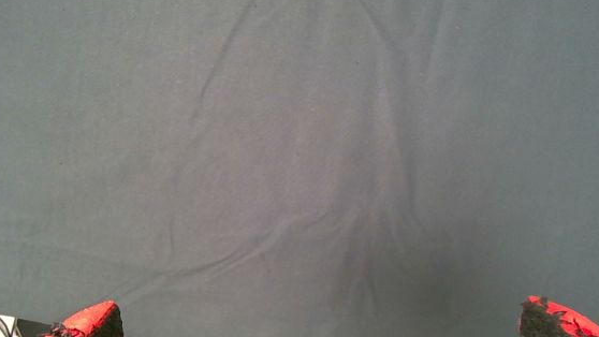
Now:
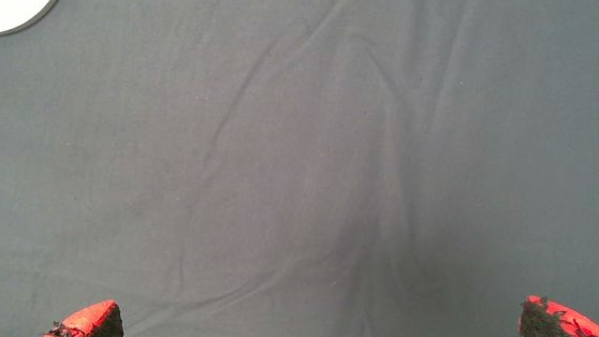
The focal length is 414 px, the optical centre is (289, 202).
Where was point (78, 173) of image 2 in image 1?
[63, 136]
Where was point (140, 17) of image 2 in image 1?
out of view
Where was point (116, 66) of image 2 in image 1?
[97, 22]
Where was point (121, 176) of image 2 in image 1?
[107, 138]
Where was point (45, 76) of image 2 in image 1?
[25, 36]
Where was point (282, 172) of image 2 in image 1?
[273, 128]
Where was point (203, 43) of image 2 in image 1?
out of view
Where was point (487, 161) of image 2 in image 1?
[488, 110]
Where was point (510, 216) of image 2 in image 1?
[514, 168]
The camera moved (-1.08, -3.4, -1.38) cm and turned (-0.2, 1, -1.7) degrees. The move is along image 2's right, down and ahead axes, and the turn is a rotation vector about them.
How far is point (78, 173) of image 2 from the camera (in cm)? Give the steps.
Same point in image 1: (63, 136)
Lens distortion: small
Corrected for the turn = (63, 136) rotated by (0.2, -1, 1.7) degrees = (56, 127)
Parallax in y = 127 - 173 = -46 px
Pixels from centre = 127 - 202 = -75 px
Depth = (focal length * move down - pixels from centre * move ahead) / parallax = (414 * (-3.4) - (-75) * (-1.38)) / (-46) = (-1407.6 - 103.5) / (-46) = -1511.1 / (-46) = 32.9 cm
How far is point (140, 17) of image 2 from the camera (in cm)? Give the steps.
Same point in image 1: out of view, so can't triangulate
Depth by eye ≈ 30.8 cm
